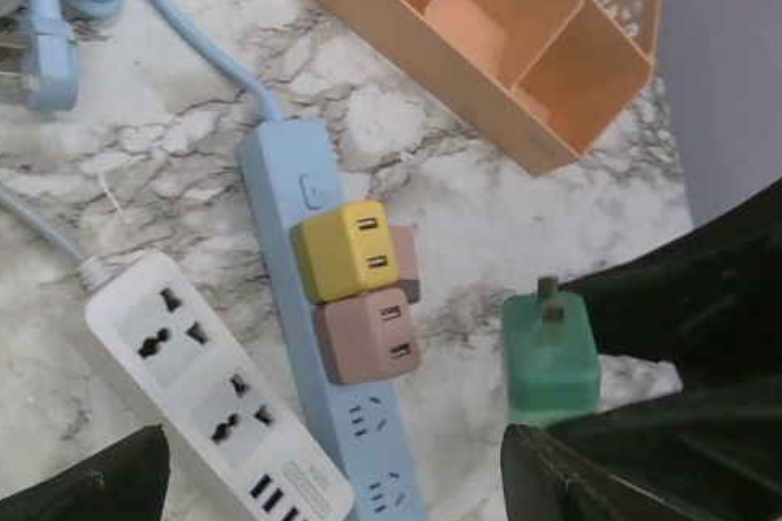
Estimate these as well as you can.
- Which object has less sideways clearance from the picture's right border, the teal plug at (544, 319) or the white power strip?
= the teal plug
- Should a gripper that must stay clear of the teal plug avoid moving right from the white power strip, as seen by the camera?
= yes
- If the screen darkens row by row starting at the top, which of the yellow adapter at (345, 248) or the white power strip goes dark first?
= the yellow adapter
- Suppose the wrist-camera picture is spun 180 degrees. Of the white power strip or the yellow adapter, which ends up closer to the image's top?
= the white power strip
- With +z pointing forward from the camera, does the yellow adapter have the greater z coordinate compared with the teal plug?
= yes
